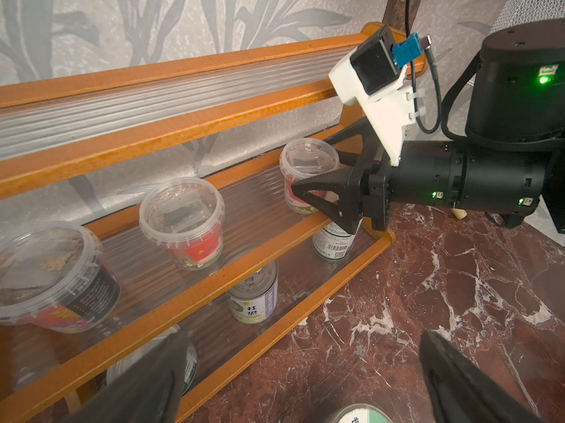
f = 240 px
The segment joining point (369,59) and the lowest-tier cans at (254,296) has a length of 256 mm.
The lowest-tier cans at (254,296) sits 295 mm from the camera.
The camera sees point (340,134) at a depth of 276 mm.
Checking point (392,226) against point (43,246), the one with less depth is point (43,246).
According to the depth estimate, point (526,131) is 141 mm from the camera.
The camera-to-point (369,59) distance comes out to 163 mm.
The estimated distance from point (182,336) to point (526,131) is 224 mm.
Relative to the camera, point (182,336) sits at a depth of 98 mm.
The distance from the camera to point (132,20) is 370 mm.
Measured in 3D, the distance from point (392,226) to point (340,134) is 299 mm.
